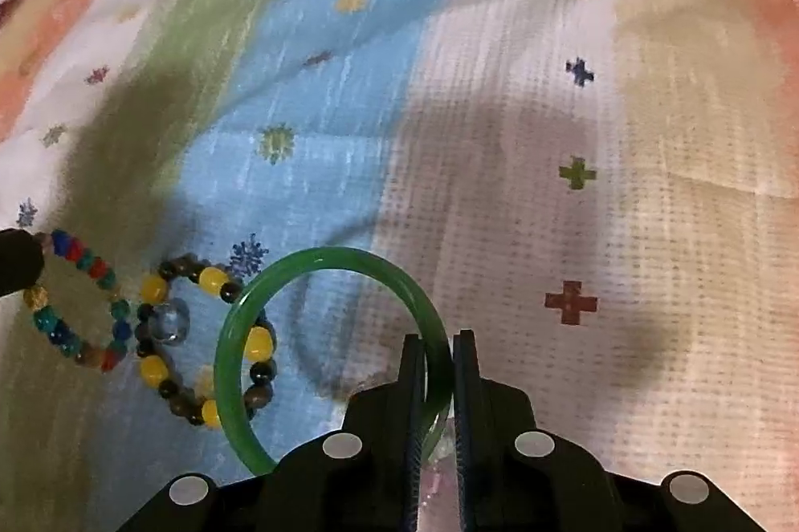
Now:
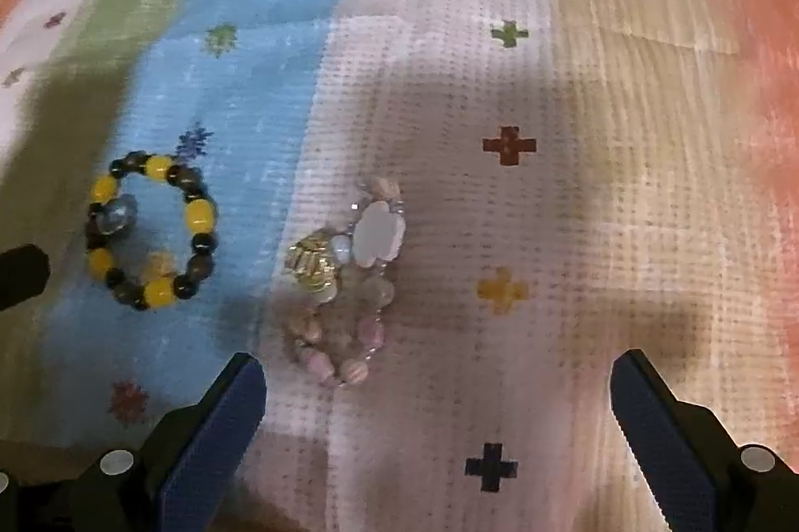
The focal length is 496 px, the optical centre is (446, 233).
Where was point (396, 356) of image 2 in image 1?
[450, 501]
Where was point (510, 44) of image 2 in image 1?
[577, 186]
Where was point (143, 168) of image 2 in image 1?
[195, 277]
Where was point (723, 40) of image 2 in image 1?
[784, 183]
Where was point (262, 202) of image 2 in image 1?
[322, 336]
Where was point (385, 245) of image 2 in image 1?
hidden
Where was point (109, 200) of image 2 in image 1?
[160, 303]
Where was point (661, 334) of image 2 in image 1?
hidden
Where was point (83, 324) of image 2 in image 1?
[134, 426]
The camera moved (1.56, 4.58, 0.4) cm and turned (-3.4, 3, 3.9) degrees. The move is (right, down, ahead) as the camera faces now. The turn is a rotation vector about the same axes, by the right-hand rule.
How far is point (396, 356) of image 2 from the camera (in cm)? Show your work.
Match in image 1: (450, 501)
Lens distortion: too large to triangulate
Depth ~ 15.8 cm
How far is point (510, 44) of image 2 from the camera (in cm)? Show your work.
Match in image 1: (577, 186)
Lens distortion: too large to triangulate
Depth ~ 20.0 cm
